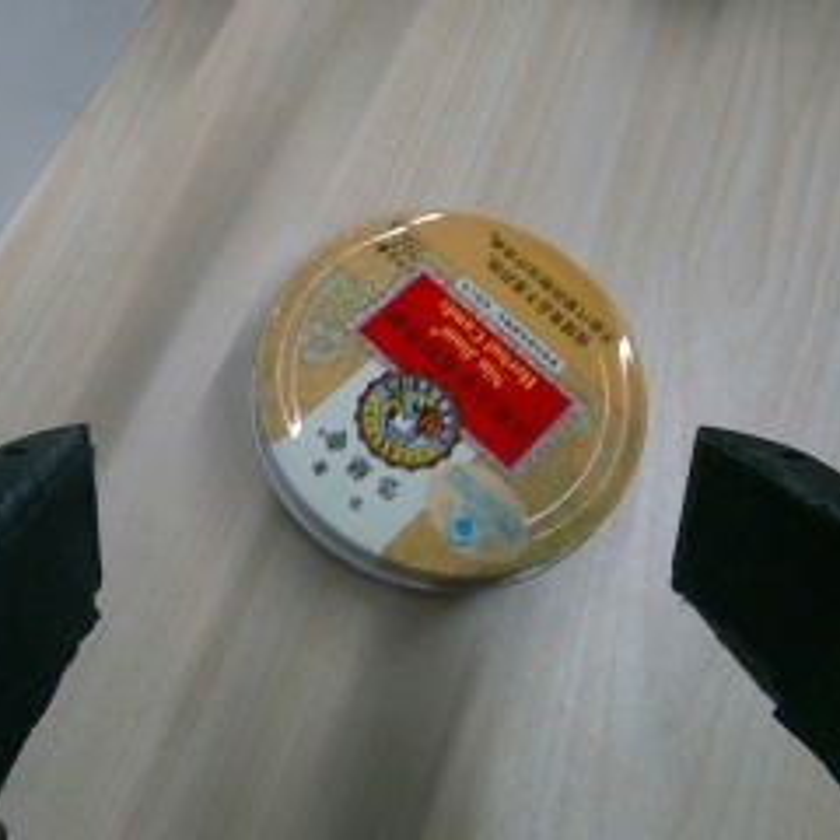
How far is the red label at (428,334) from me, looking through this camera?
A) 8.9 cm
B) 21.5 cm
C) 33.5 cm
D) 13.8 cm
D)

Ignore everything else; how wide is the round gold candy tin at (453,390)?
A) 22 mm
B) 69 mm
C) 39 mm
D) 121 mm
B)

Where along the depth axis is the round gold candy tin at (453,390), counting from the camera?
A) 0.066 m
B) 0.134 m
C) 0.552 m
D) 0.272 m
B)

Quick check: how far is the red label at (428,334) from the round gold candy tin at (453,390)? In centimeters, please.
1.2 cm.

